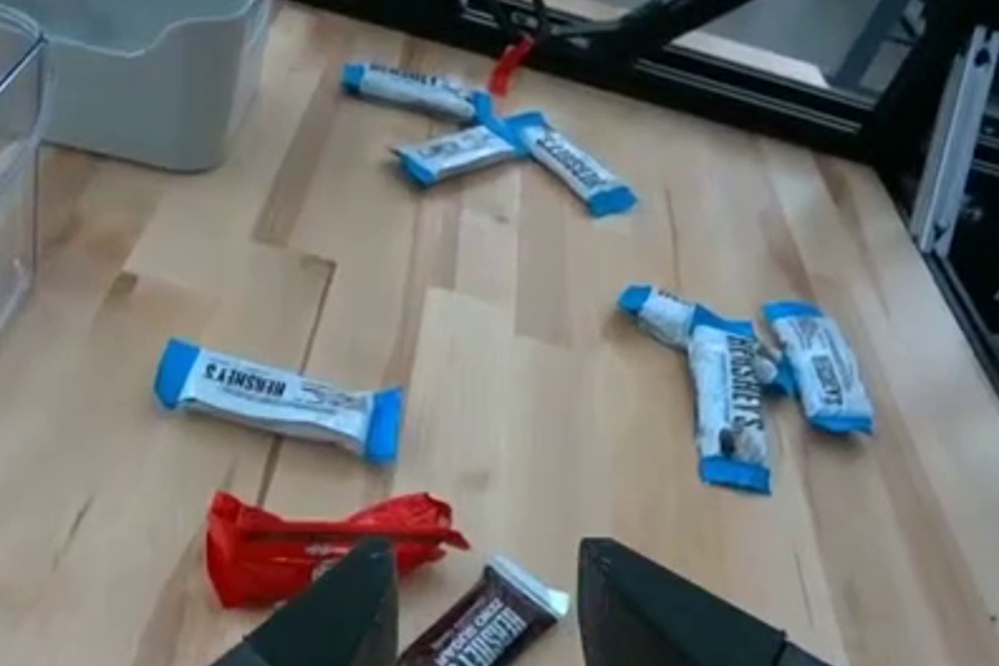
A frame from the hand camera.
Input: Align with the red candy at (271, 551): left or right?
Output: Left, that's it.
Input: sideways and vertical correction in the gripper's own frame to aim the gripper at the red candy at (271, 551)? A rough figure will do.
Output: Shift 5 cm left and 7 cm down.
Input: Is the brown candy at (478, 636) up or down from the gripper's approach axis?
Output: Move the gripper down.
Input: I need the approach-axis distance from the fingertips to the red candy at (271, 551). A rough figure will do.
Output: Something like 13 cm.
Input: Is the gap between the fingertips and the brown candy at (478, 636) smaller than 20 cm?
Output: Yes.
